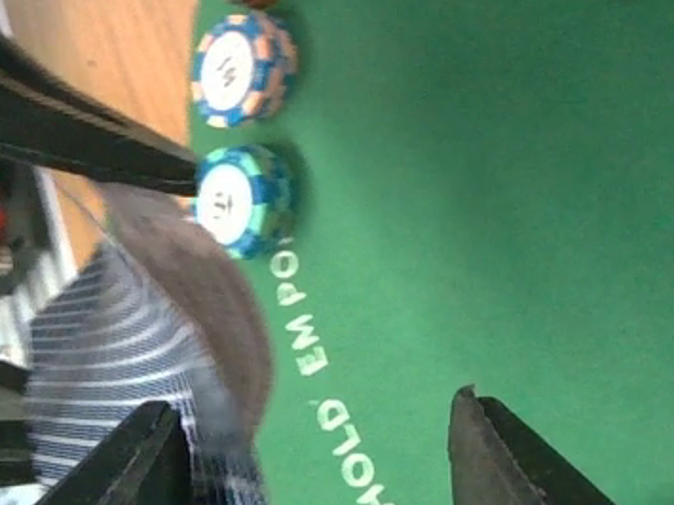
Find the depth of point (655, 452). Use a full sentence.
Point (655, 452) has a depth from the camera of 174 millimetres.
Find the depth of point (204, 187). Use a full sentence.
Point (204, 187) has a depth from the camera of 261 millimetres.
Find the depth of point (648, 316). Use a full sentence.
Point (648, 316) has a depth from the camera of 175 millimetres.
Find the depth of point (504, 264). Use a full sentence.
Point (504, 264) has a depth from the camera of 201 millimetres.
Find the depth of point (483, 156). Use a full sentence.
Point (483, 156) has a depth from the camera of 206 millimetres.
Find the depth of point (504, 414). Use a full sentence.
Point (504, 414) has a depth from the camera of 87 millimetres.
